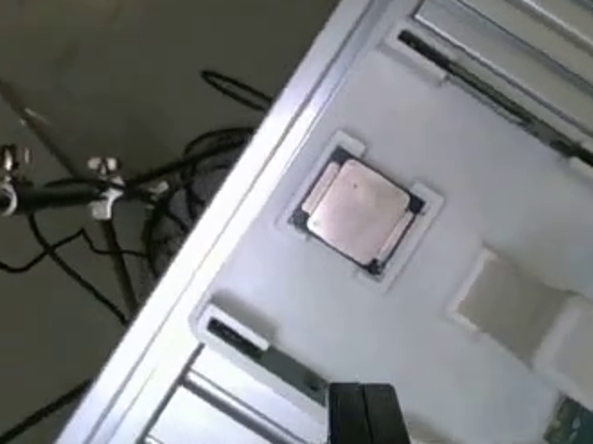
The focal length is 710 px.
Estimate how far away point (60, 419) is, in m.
1.189
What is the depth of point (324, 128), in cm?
36.5
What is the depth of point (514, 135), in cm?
36.6
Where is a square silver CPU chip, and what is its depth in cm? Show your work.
Location: (353, 211)
Edge pixels: (313, 184), (401, 239)
Apparent span = sqrt((401 - 313)^2 + (239 - 184)^2) = 104 px
Actual span ≈ 5.2 cm
Depth = focal length * actual span / apparent span = 710 * 5.2 / 104 = 35.5 cm
